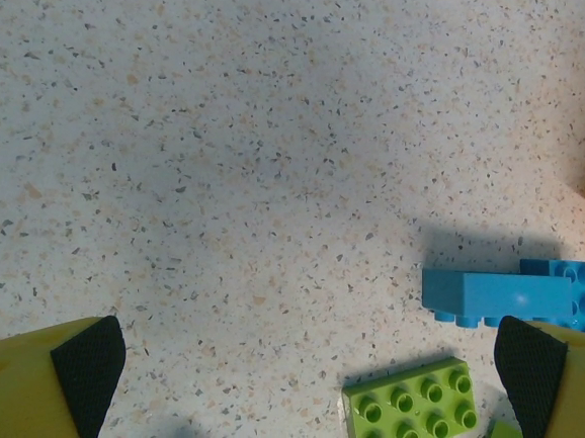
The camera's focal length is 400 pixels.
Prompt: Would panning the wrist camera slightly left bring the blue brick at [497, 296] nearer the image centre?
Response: no

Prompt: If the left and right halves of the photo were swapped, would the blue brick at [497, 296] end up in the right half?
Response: no

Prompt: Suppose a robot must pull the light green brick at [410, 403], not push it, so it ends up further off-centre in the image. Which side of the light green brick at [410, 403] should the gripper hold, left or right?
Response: right

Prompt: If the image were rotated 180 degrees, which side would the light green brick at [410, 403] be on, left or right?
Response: left

